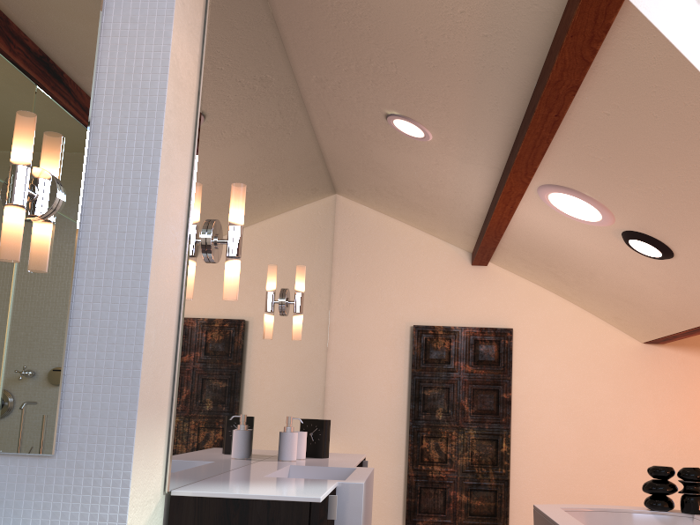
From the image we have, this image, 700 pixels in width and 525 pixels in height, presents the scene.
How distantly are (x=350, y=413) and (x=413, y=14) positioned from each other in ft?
10.1

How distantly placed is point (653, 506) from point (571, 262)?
1.36 m

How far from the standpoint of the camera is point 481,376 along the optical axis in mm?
4961

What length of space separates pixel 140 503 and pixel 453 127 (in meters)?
2.08

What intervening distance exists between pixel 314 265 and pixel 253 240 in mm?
1618

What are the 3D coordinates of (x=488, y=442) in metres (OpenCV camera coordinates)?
(0.88, 1.14, 4.88)

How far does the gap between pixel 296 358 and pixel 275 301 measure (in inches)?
27.1

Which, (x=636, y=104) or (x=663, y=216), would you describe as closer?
(x=636, y=104)

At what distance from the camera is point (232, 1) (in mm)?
2386

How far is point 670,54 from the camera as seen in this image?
2040 mm

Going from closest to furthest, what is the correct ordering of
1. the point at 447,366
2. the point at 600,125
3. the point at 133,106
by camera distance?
the point at 133,106 < the point at 600,125 < the point at 447,366

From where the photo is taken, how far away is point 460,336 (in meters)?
5.04

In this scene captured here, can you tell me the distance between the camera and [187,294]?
197cm

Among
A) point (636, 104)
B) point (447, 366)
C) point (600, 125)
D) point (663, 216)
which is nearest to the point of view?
point (636, 104)

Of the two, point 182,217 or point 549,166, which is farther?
point 549,166

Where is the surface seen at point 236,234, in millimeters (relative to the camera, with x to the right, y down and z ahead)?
(-312, -75, 2173)

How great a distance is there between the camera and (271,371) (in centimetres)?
316

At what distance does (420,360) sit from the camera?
5.02 meters

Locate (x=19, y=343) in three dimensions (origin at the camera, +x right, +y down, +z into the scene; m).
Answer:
(-0.72, 0.18, 1.70)

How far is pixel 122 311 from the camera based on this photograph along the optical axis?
172 centimetres

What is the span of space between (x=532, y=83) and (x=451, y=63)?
0.31 metres

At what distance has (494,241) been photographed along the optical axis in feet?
14.6

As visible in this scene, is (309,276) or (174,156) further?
(309,276)
